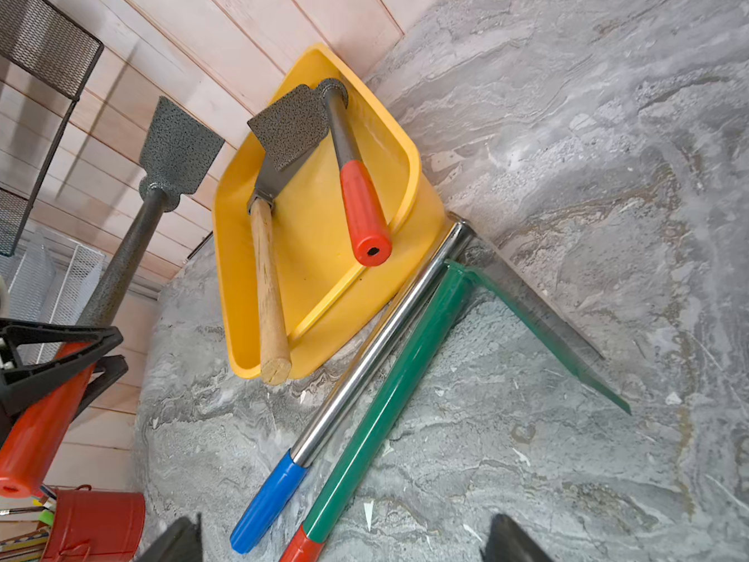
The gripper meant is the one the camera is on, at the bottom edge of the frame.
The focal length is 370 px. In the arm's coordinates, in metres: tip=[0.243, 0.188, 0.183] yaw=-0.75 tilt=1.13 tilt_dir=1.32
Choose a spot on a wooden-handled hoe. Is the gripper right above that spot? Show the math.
Wooden-handled hoe: pixel (268, 285)
Where the gripper would land: (573, 533)
Error right in the picture ≈ -0.194 m
Error up in the picture ≈ 0.195 m
Picture right, in the arm's axes = (cos(yaw), sin(yaw)) = (cos(-0.75), sin(-0.75)) = (0.732, -0.682)
Picture up, in the arm's axes = (-sin(yaw), cos(yaw)) = (0.682, 0.732)
Move = error right × picture right + error up × picture up = -0.194 × (0.732, -0.682) + 0.195 × (0.682, 0.732) = (-0.009, 0.275) m
Target = tip + move = (0.243, 0.188) + (-0.009, 0.275) = (0.234, 0.463) m
Length of the move = √((-0.009)² + 0.275²) = 0.275 m
Lined up (within 0.02 m)? 0.275 ≥ 0.02, so no
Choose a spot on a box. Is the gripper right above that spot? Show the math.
Box: pixel (311, 256)
Where the gripper would land: (573, 533)
Error right in the picture ≈ -0.215 m
Error up in the picture ≈ 0.271 m
Picture right, in the arm's axes = (cos(yaw), sin(yaw)) = (cos(-0.75), sin(-0.75)) = (0.732, -0.682)
Picture up, in the arm's axes = (-sin(yaw), cos(yaw)) = (0.682, 0.732)
Move = error right × picture right + error up × picture up = -0.215 × (0.732, -0.682) + 0.271 × (0.682, 0.732) = (0.027, 0.345) m
Target = tip + move = (0.243, 0.188) + (0.027, 0.345) = (0.270, 0.533) m
Length of the move = √(0.027² + 0.345²) = 0.346 m
Lined up (within 0.02 m)? 0.346 ≥ 0.02, so no
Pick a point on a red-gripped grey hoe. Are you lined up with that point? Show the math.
Red-gripped grey hoe: pixel (363, 209)
Where the gripper would land: (573, 533)
Error right in the picture ≈ -0.053 m
Error up in the picture ≈ 0.180 m
Picture right, in the arm's axes = (cos(yaw), sin(yaw)) = (cos(-0.75), sin(-0.75)) = (0.732, -0.682)
Picture up, in the arm's axes = (-sin(yaw), cos(yaw)) = (0.682, 0.732)
Move = error right × picture right + error up × picture up = -0.053 × (0.732, -0.682) + 0.180 × (0.682, 0.732) = (0.084, 0.168) m
Target = tip + move = (0.243, 0.188) + (0.084, 0.168) = (0.327, 0.356) m
Length of the move = √(0.084² + 0.168²) = 0.188 m
Lined up (within 0.02 m)? 0.188 ≥ 0.02, so no
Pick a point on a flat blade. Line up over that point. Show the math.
Flat blade: pixel (180, 146)
Where the gripper would land: (573, 533)
Error right in the picture ≈ -0.269 m
Error up in the picture ≈ 0.360 m
Picture right, in the arm's axes = (cos(yaw), sin(yaw)) = (cos(-0.75), sin(-0.75)) = (0.732, -0.682)
Picture up, in the arm's axes = (-sin(yaw), cos(yaw)) = (0.682, 0.732)
Move = error right × picture right + error up × picture up = -0.269 × (0.732, -0.682) + 0.360 × (0.682, 0.732) = (0.049, 0.447) m
Target = tip + move = (0.243, 0.188) + (0.049, 0.447) = (0.292, 0.635) m
Length of the move = √(0.049² + 0.447²) = 0.450 m
Already lined up (within 0.02 m)? 0.450 ≥ 0.02, so no
